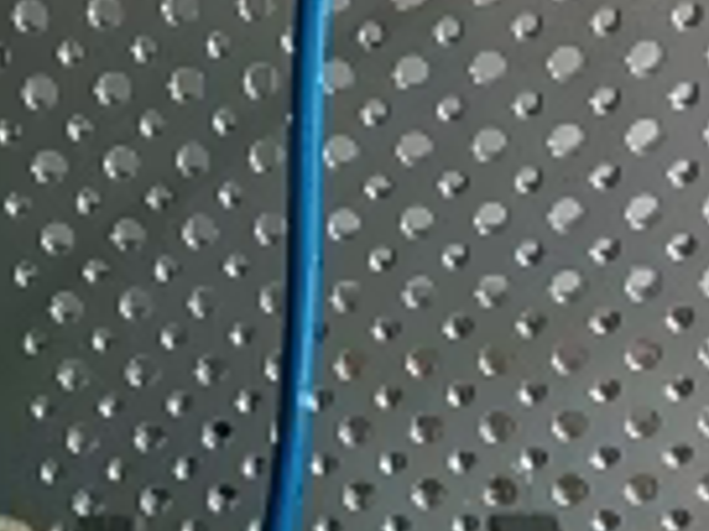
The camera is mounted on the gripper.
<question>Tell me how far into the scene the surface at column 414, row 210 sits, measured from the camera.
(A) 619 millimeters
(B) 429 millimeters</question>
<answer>B</answer>
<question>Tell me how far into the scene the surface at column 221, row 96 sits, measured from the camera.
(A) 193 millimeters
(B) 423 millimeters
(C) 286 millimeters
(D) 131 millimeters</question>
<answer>B</answer>
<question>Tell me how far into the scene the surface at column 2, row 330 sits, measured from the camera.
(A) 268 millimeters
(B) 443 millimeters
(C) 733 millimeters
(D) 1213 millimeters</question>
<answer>B</answer>
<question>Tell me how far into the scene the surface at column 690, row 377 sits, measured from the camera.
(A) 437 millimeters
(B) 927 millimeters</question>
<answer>A</answer>
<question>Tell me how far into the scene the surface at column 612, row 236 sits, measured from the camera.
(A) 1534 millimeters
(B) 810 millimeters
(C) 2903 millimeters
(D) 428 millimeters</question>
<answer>D</answer>
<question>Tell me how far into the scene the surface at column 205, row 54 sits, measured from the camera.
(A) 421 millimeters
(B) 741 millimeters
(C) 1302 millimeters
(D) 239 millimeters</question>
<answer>A</answer>
